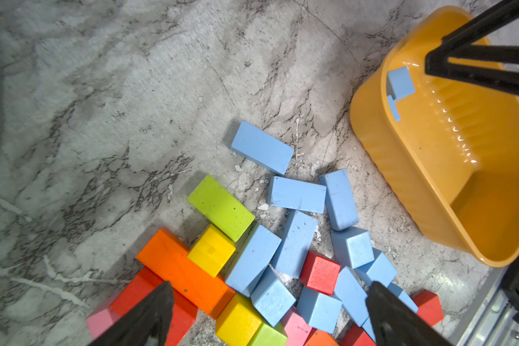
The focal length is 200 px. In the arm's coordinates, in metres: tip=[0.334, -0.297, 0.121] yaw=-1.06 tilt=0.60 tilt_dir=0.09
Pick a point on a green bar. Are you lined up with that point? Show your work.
Green bar: pixel (210, 198)
Spot straight below the gripper: (238, 241)
Error right in the image ≈ -0.027 m
Error up in the image ≈ 0.039 m
Image right, in the arm's axes = (cos(yaw), sin(yaw)) = (cos(-1.06), sin(-1.06)) = (0.489, -0.872)
Image up, in the arm's axes = (-sin(yaw), cos(yaw)) = (0.872, 0.489)
Move = error right × image right + error up × image up = -0.027 × (0.489, -0.872) + 0.039 × (0.872, 0.489) = (0.021, 0.043) m
Goal = tip + move = (0.334, -0.297) + (0.021, 0.043) = (0.355, -0.254) m
Length of the move = √(0.021² + 0.043²) = 0.048 m
Lined up (within 0.02 m)? 0.048 ≥ 0.02, so no
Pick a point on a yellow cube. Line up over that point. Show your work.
Yellow cube: pixel (210, 253)
Spot straight below the gripper: (238, 241)
Error right in the image ≈ -0.027 m
Error up in the image ≈ -0.002 m
Image right, in the arm's axes = (cos(yaw), sin(yaw)) = (cos(-1.06), sin(-1.06)) = (0.489, -0.872)
Image up, in the arm's axes = (-sin(yaw), cos(yaw)) = (0.872, 0.489)
Move = error right × image right + error up × image up = -0.027 × (0.489, -0.872) + (-0.002) × (0.872, 0.489) = (-0.015, 0.023) m
Goal = tip + move = (0.334, -0.297) + (-0.015, 0.023) = (0.319, -0.274) m
Length of the move = √((-0.015)² + 0.023²) = 0.027 m
Lined up before moving (within 0.02 m)? 0.027 ≥ 0.02, so no
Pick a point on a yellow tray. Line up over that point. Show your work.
Yellow tray: pixel (456, 159)
Spot straight below the gripper: (238, 241)
Error right in the image ≈ 0.300 m
Error up in the image ≈ 0.087 m
Image right, in the arm's axes = (cos(yaw), sin(yaw)) = (cos(-1.06), sin(-1.06)) = (0.489, -0.872)
Image up, in the arm's axes = (-sin(yaw), cos(yaw)) = (0.872, 0.489)
Move = error right × image right + error up × image up = 0.300 × (0.489, -0.872) + 0.087 × (0.872, 0.489) = (0.223, -0.219) m
Goal = tip + move = (0.334, -0.297) + (0.223, -0.219) = (0.557, -0.516) m
Length of the move = √(0.223² + (-0.219)²) = 0.313 m
Lined up before moving (within 0.02 m)? 0.313 ≥ 0.02, so no
